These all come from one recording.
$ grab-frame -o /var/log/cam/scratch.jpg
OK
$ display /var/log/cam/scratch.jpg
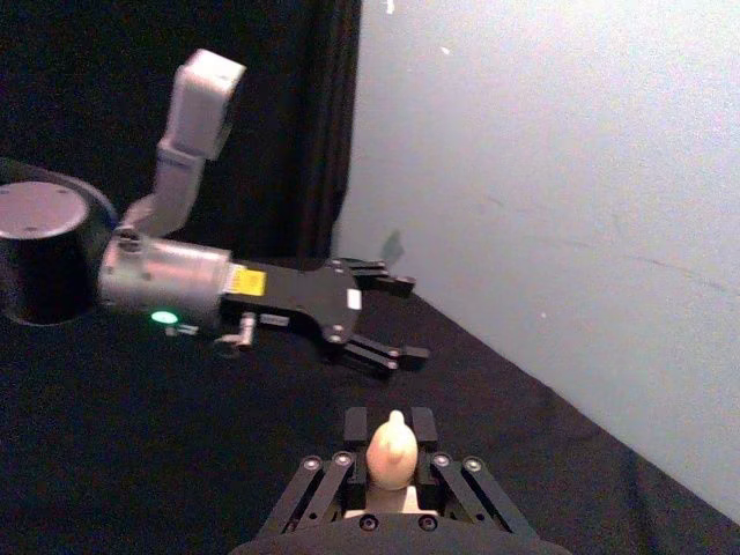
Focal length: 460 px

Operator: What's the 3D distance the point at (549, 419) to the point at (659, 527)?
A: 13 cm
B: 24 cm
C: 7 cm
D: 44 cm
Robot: A
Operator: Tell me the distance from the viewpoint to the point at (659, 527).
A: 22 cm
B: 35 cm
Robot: B
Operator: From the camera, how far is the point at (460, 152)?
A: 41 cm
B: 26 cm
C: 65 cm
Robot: C
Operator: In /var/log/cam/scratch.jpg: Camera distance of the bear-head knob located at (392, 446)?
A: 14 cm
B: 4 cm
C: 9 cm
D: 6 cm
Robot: A
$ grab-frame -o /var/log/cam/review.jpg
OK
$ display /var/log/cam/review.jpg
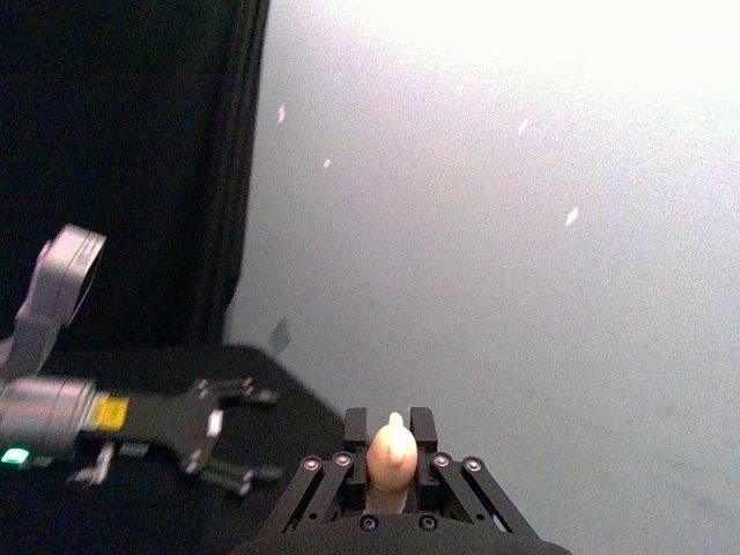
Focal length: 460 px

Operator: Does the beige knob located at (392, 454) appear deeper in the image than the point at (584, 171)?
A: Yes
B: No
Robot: B
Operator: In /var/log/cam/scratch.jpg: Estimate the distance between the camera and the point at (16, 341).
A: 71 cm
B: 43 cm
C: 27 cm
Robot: B
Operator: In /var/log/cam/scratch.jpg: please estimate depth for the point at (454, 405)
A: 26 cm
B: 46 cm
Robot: B
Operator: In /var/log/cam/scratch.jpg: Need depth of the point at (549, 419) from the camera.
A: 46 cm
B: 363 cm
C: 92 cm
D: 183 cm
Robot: A
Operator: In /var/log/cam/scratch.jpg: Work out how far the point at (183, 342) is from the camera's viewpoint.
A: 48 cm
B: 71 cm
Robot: A
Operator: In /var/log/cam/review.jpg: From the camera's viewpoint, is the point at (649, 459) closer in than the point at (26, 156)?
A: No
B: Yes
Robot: B
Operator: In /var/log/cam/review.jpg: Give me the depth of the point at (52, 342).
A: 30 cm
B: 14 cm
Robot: A
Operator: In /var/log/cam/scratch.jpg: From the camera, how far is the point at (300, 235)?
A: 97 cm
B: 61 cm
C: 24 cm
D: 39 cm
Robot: A
